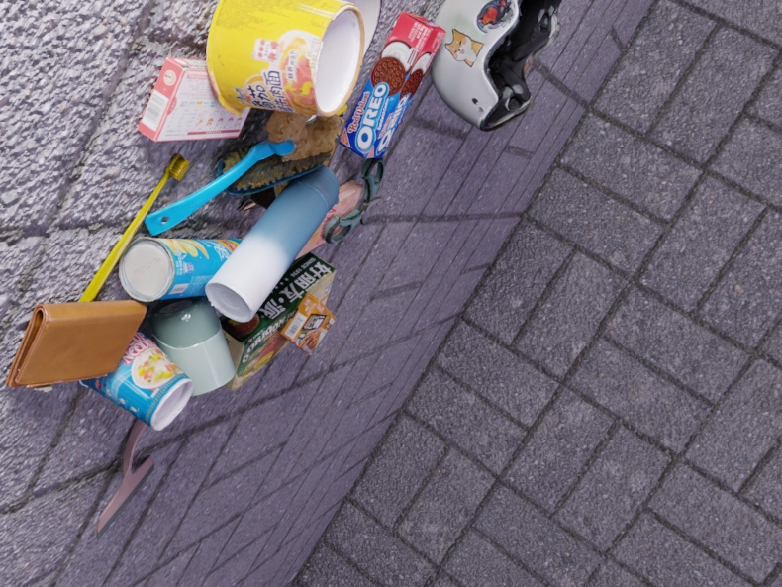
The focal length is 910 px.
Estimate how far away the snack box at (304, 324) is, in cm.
141.8
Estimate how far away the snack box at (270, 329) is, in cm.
140.7
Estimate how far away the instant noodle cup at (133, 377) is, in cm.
105.8
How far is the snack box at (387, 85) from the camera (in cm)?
128.0
